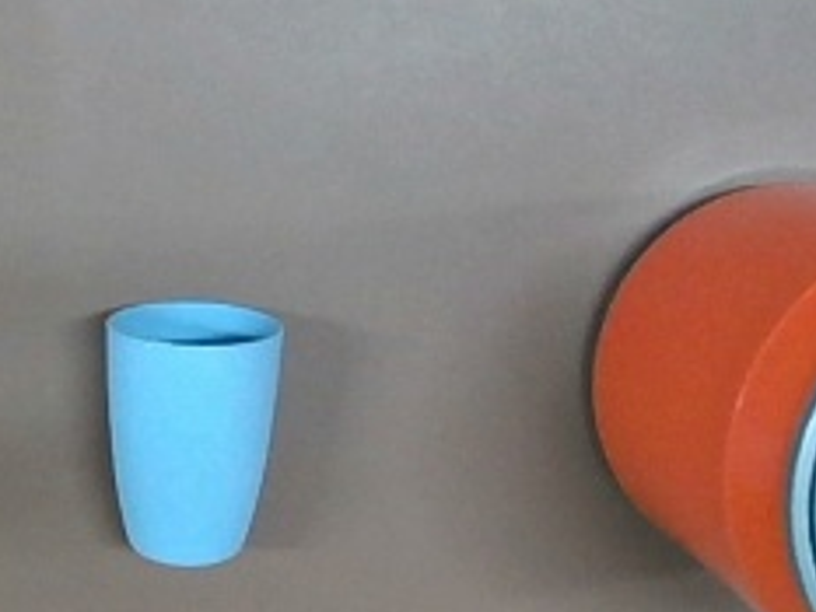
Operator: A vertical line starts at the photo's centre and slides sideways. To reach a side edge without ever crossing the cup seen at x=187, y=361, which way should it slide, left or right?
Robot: Right
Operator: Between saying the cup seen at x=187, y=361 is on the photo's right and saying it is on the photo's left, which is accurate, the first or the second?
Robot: The second
